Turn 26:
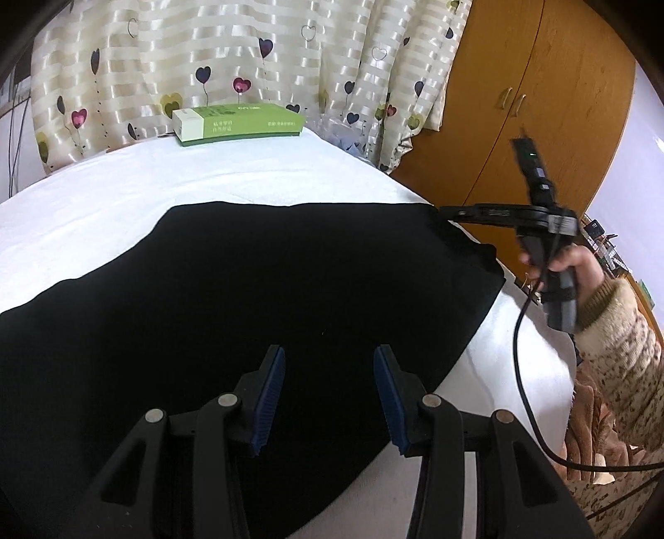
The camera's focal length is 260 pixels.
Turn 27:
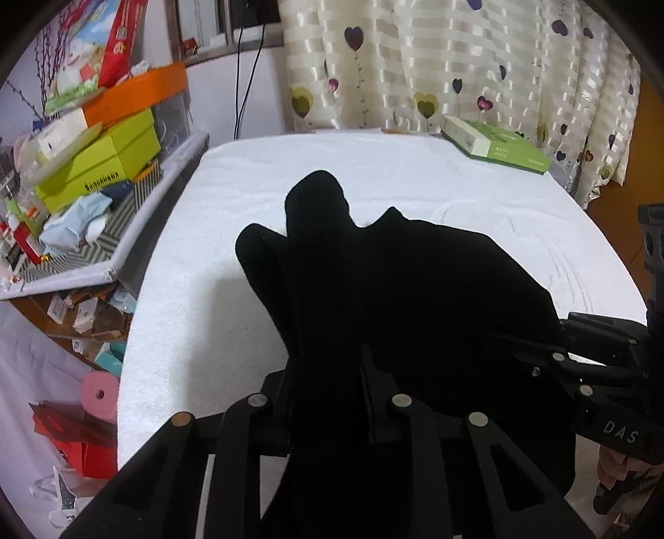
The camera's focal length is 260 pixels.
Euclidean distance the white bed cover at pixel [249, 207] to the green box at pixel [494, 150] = 17.1 inches
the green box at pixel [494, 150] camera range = 13.6 inches
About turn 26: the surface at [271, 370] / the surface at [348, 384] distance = 2.3 inches
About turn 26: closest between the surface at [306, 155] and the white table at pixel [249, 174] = the white table at pixel [249, 174]
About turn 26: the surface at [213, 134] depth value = 13.2 inches
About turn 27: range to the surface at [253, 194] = 10.9 inches
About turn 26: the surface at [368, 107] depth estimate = 27.4 inches
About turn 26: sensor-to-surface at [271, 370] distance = 3.7 inches
